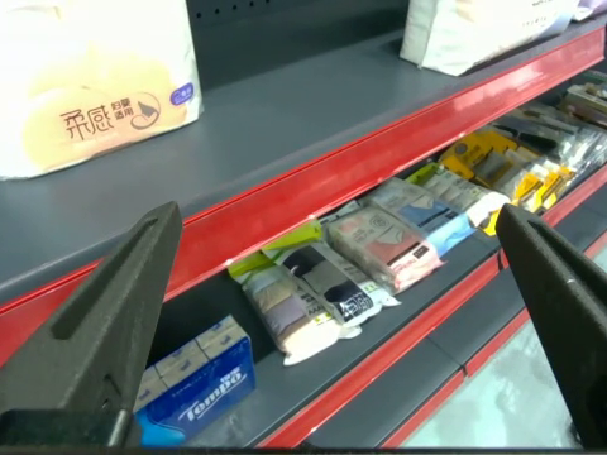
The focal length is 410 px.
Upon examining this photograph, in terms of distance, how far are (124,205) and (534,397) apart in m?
1.21

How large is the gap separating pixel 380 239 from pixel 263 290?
0.23 meters

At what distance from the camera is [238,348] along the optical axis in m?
0.51

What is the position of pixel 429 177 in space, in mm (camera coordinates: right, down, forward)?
(275, -108, 914)

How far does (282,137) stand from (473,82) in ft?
0.65

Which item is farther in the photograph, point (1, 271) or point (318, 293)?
point (318, 293)

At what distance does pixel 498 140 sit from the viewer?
0.96 m

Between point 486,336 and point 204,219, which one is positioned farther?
point 486,336

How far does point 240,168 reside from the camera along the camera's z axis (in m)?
0.28

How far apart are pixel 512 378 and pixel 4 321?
123.0 cm

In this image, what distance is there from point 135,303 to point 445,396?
1088 millimetres

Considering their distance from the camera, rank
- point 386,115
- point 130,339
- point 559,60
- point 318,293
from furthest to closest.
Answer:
point 318,293
point 559,60
point 386,115
point 130,339

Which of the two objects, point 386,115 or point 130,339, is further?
point 386,115

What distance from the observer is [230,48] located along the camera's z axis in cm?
45.3

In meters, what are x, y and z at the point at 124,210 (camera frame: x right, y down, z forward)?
(-0.106, -0.010, 0.250)

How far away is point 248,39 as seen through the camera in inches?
18.68

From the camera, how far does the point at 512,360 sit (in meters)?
1.17

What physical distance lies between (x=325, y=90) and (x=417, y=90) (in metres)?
0.08

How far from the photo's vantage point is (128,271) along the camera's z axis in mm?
103

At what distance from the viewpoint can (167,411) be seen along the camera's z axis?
0.48 m

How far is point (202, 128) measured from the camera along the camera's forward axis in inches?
12.59

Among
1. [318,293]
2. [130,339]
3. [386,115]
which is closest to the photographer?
[130,339]

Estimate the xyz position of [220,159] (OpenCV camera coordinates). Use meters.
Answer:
(-0.056, -0.045, 0.285)
